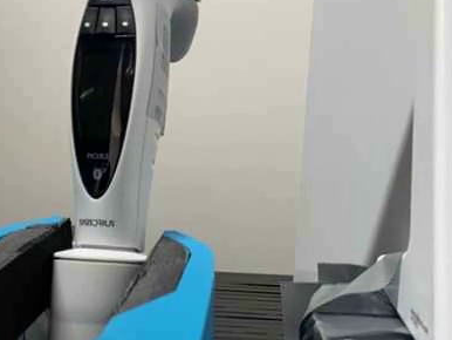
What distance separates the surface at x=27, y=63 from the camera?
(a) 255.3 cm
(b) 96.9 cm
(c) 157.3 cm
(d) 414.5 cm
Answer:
(b)
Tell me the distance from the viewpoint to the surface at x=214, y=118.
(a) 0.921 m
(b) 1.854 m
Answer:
(a)
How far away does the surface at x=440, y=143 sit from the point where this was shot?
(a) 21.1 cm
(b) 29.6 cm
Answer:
(a)
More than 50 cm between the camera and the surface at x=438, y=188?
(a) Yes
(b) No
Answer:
(b)
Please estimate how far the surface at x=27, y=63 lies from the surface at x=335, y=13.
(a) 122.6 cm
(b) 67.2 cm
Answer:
(b)
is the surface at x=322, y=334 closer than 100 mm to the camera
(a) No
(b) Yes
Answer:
(a)
